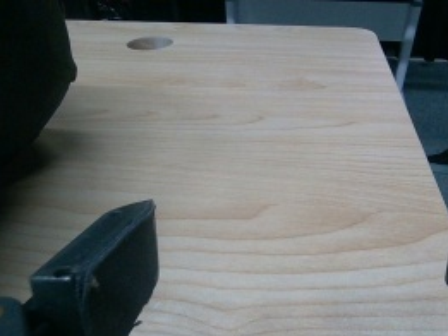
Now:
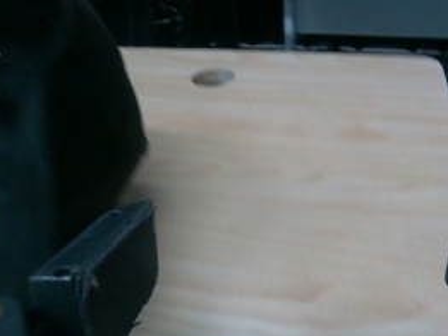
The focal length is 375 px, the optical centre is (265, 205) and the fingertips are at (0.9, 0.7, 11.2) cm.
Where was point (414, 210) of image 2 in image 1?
[357, 142]
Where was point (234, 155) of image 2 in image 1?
[172, 103]
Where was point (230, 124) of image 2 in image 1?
[168, 79]
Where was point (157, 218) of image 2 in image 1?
[87, 158]
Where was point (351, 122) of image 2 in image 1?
[291, 76]
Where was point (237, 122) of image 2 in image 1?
[175, 78]
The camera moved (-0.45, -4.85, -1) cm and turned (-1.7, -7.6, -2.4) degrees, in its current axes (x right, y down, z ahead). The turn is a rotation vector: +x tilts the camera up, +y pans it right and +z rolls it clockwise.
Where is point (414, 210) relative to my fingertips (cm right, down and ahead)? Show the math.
Same point in image 1: (357, 142)
Lens distortion: small
Without the rotation = (357, 142) rotated by (1.7, 7.6, 2.4) degrees = (415, 133)
Shift in y = 133 - 210 = -77 px
Pixels from centre = 133 - 205 = -72 px
Depth = (focal length * move down - pixels from centre * move ahead) / shift = (375 * (-4.85) - (-72) * (-1)) / (-77) = (-1818.75 - 72) / (-77) = -1890.75 / (-77) = 24.6 cm
Right of the camera = (x - centre x) * depth / focal length = (414 - 265) * 24.6 / 375 = 9.8 cm
Down from the camera = (y - centre y) * depth / focal length = (210 - 205) * 24.6 / 375 = 0.3 cm
From the fingertips = (right, down, depth) - fingertips = (9.8, 0.3, 24.6) - (0.9, 0.7, 11.2) = (8.9, -0.4, 13.4) cm
Between the fingers? no
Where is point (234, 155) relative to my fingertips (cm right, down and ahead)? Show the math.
Same point in image 1: (172, 103)
Lens distortion: small
Without the rotation = (172, 103) rotated by (1.7, 7.6, 2.4) degrees = (227, 91)
Shift in y = 91 - 155 = -64 px
Pixels from centre = 91 - 205 = -114 px
Depth = (focal length * move down - pixels from centre * move ahead) / shift = (375 * (-4.85) - (-114) * (-1)) / (-64) = (-1818.75 - 114) / (-64) = -1932.75 / (-64) = 30.2 cm
Right of the camera = (x - centre x) * depth / focal length = (234 - 265) * 30.2 / 375 = -2.5 cm
Down from the camera = (y - centre y) * depth / focal length = (155 - 205) * 30.2 / 375 = -4.0 cm
From the fingertips = (right, down, depth) - fingertips = (-2.5, -4.0, 30.2) - (0.9, 0.7, 11.2) = (-3.4, -4.7, 19.0) cm
Between the fingers? no
